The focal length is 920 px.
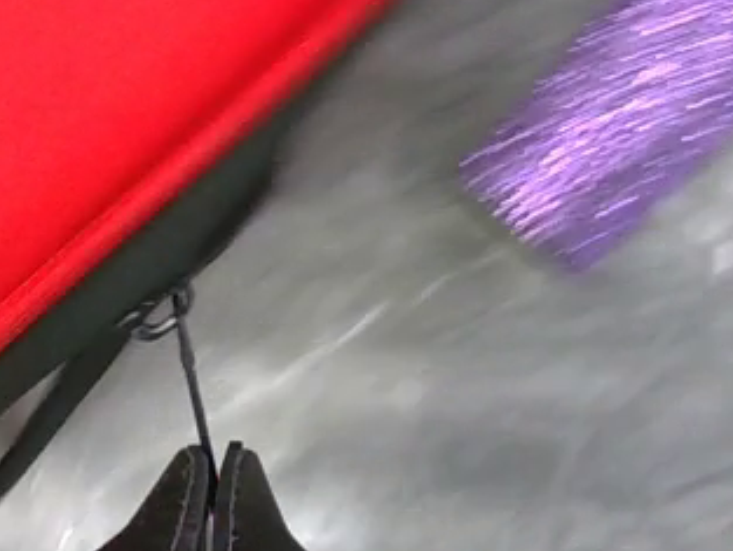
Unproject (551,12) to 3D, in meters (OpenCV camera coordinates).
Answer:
(0.042, -0.060, 0.227)

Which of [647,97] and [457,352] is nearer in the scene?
[647,97]

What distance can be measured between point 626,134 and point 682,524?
103mm

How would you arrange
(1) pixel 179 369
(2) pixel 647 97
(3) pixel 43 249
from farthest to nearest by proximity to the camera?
(1) pixel 179 369 > (2) pixel 647 97 > (3) pixel 43 249

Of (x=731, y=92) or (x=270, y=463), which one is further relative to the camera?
(x=270, y=463)

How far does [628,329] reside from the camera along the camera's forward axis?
0.762ft

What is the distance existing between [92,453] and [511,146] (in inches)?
4.72

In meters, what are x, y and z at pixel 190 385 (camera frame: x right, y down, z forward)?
(-0.043, 0.027, 0.219)

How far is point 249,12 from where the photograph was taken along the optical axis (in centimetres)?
11.7

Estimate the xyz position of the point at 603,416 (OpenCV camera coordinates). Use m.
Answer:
(0.057, 0.035, 0.232)

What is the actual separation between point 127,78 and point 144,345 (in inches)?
4.42

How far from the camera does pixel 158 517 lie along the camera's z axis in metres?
0.11

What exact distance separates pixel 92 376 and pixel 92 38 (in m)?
0.12

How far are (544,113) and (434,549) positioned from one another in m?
0.11

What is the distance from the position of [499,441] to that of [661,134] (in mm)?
81

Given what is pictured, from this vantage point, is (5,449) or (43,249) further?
(5,449)

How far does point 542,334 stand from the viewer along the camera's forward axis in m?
0.23

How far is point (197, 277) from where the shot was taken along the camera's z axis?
21.8 cm

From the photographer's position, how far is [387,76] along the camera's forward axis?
22.2 centimetres

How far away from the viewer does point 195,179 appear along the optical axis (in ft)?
0.41

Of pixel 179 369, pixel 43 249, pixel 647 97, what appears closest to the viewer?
pixel 43 249

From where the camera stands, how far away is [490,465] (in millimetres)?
229

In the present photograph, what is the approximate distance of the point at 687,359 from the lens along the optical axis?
234mm
